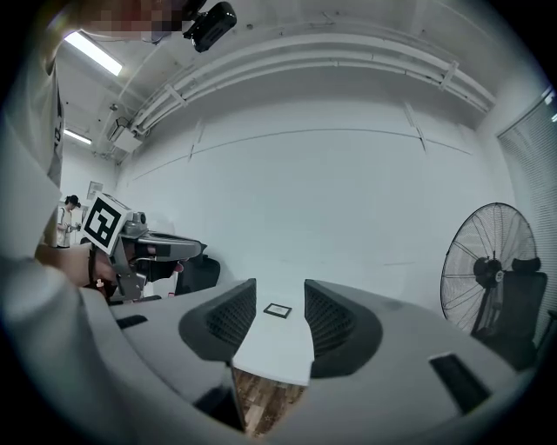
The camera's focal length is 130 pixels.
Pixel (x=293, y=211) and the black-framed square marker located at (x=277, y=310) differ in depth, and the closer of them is the black-framed square marker located at (x=277, y=310).
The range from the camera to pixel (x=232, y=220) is 41.0 inches.
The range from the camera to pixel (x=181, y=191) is 49.5 inches.
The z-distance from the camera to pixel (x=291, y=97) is 42.3 inches.
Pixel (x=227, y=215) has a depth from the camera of 41.7 inches.
